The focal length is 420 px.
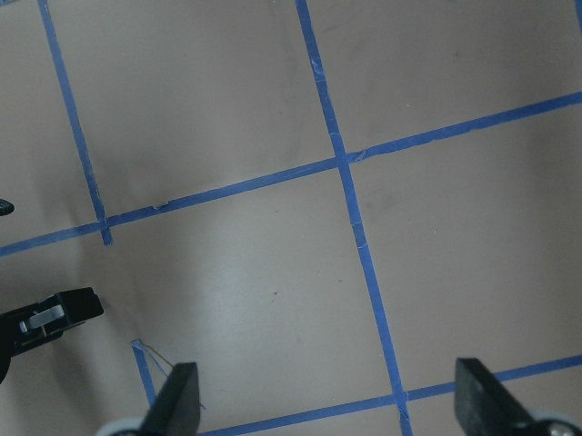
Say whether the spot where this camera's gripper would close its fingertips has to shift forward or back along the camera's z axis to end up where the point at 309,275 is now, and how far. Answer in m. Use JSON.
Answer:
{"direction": "forward", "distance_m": 0.253}

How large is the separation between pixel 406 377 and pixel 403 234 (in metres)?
0.141

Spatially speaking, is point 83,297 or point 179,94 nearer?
point 83,297

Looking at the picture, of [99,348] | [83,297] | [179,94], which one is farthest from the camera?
[99,348]

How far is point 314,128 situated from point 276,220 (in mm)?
95

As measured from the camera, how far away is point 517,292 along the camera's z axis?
39.9 centimetres

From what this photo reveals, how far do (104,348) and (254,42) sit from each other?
0.342m

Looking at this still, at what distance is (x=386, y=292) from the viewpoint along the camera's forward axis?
16.10 inches

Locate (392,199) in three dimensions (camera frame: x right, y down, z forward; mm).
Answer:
(94, -18, 401)

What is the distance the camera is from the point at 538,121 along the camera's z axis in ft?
1.261

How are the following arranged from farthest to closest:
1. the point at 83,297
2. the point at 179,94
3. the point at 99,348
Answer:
the point at 99,348 → the point at 179,94 → the point at 83,297

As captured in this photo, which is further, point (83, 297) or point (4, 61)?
point (4, 61)

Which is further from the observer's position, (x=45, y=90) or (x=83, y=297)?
(x=45, y=90)

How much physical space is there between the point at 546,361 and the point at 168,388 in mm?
403

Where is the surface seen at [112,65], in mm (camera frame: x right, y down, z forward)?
(-175, -148, 410)

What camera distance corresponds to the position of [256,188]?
1.344 ft

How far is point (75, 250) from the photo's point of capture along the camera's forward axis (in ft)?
1.409

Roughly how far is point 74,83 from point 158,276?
208 millimetres

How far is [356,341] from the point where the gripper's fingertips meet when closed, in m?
0.268

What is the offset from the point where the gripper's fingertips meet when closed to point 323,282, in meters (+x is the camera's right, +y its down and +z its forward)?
(0.018, 0.005, 0.253)

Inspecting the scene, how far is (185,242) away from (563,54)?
391mm

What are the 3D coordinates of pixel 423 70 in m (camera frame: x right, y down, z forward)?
(0.120, -0.136, 0.388)

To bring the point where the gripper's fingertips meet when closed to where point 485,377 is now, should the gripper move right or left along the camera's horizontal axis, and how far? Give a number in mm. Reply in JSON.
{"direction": "right", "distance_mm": 47}

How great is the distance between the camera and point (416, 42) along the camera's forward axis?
387 mm

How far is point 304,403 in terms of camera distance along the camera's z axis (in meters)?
0.425

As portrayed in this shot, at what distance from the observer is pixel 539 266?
15.57 inches

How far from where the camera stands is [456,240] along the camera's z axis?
0.399 m
